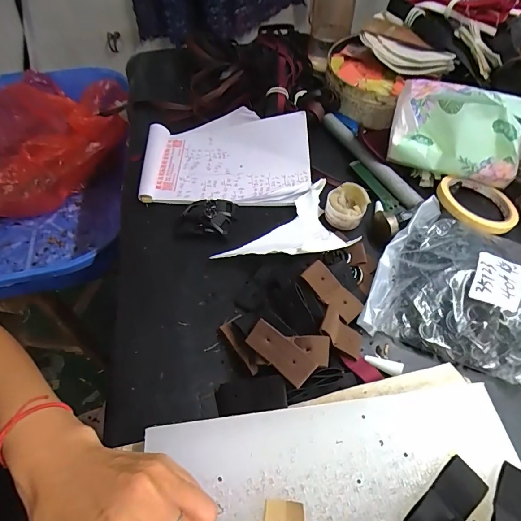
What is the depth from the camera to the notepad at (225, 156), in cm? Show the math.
Edge pixels: (144, 154), (309, 157)
True span parallel to the image plane ≈ 21.9 cm
Apparent span = sqrt((309 - 144)^2 + (157 - 154)^2) = 165 px
Focal length ≈ 360 px
Distance = focal length * true span / apparent span = 360 * 21.9 / 165 = 47.8 cm
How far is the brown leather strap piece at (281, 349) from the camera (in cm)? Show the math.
Edge pixels: (253, 328), (308, 377)
True span parallel to the image plane ≈ 6.2 cm
Apparent span = sqrt((308 - 253)^2 + (377 - 328)^2) = 74 px
Distance = focal length * true span / apparent span = 360 * 6.2 / 74 = 30.2 cm
